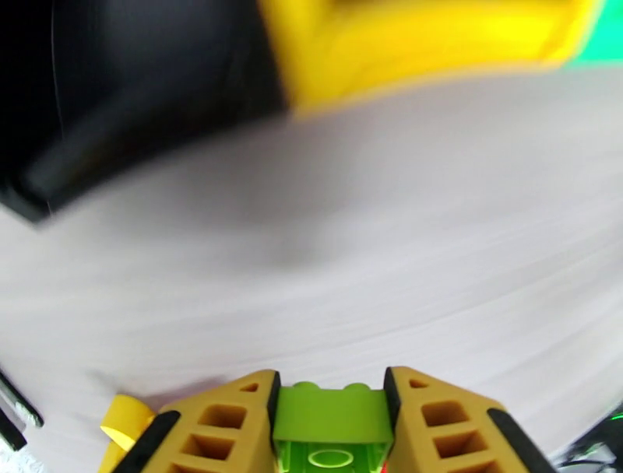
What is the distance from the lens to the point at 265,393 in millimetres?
72

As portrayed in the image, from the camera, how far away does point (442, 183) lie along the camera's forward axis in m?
0.136

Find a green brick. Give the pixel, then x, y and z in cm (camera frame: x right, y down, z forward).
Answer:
(333, 416), at (0.3, 4.6, 7.1)

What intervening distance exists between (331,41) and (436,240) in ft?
0.330

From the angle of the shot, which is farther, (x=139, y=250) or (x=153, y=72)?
(x=139, y=250)

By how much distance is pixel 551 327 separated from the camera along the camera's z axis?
173mm

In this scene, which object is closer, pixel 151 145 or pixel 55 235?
pixel 151 145

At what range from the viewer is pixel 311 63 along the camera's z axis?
0.077 meters

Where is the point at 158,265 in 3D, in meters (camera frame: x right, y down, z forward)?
(-0.072, 0.016, 0.131)

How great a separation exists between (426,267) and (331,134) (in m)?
0.074

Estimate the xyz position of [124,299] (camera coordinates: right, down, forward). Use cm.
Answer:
(-9.5, 3.4, 13.3)

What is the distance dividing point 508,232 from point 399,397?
116 mm

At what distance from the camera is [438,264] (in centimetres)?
14.6

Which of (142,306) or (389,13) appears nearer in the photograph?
(389,13)

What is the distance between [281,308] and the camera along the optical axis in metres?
0.143

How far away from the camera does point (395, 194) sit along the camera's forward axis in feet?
0.442

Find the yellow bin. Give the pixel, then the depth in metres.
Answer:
(420, 39), 0.080 metres

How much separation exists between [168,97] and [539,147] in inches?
6.55

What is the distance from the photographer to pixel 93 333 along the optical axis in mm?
136
